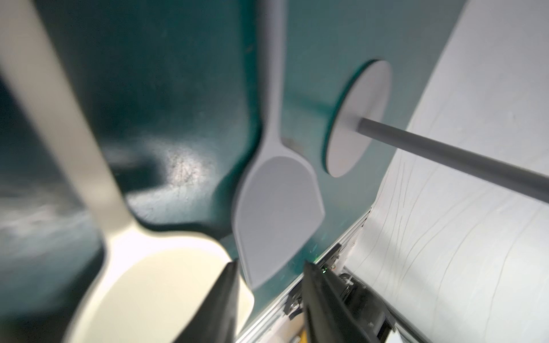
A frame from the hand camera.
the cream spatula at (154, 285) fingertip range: 8 centimeters
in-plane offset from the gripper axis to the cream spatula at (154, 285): 7 centimeters to the left, then 3 centimeters down
